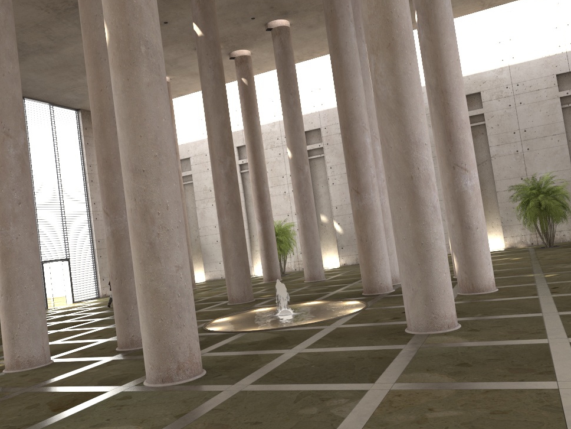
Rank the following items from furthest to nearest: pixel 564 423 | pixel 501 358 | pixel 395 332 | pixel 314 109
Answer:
pixel 314 109 > pixel 395 332 > pixel 501 358 > pixel 564 423

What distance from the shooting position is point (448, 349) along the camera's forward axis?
7060 mm

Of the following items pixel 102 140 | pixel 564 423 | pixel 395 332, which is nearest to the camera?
pixel 564 423

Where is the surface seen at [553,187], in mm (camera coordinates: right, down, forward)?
(10762, -1078, 21056)

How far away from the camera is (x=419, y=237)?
8.27 m

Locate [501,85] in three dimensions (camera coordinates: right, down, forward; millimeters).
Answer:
(9879, -5907, 23990)

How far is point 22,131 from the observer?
1029 cm

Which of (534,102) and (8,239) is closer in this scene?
(8,239)

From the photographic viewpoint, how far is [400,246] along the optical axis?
8.48m

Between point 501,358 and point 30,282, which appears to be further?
point 30,282

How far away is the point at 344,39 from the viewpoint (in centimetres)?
1426

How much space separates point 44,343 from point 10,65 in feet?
17.9

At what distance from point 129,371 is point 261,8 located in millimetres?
15332

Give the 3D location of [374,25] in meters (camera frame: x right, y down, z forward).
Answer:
(1.46, -3.09, 8.54)

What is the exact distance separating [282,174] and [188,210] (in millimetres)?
6561

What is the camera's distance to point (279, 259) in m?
26.5

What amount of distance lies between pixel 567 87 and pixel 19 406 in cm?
2407

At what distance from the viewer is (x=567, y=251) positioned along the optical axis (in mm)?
18777

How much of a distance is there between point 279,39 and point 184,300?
16.0 m

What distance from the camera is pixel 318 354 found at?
7815 mm

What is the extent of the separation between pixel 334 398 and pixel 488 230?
2090 centimetres

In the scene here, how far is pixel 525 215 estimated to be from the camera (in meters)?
22.2

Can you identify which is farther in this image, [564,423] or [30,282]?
[30,282]
